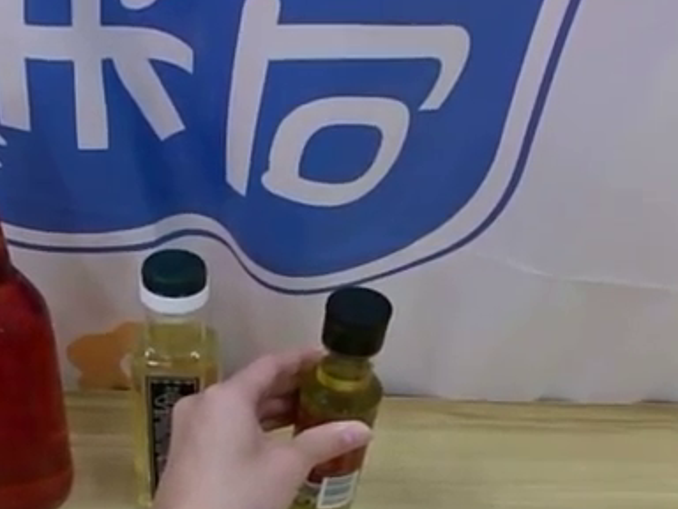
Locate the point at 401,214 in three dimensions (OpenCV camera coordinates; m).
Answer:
(0.036, -0.024, 0.519)

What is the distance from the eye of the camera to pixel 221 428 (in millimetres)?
400

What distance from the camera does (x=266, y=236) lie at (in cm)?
51.3

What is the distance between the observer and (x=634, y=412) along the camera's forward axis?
2.168 ft

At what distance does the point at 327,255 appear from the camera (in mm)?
521

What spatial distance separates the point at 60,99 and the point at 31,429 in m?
0.20

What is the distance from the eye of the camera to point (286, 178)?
1.566ft

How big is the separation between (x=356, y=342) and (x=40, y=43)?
22.5 centimetres

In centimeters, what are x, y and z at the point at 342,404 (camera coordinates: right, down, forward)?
(0.2, 9.0, 45.7)

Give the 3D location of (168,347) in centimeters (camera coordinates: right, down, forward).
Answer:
(-8.9, 5.3, 43.7)

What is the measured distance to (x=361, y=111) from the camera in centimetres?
46.4

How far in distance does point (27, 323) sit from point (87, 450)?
0.17 metres

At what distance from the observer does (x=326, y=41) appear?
1.412ft

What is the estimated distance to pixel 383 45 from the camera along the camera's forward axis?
44.3 cm

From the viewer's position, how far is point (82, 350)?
1.904ft
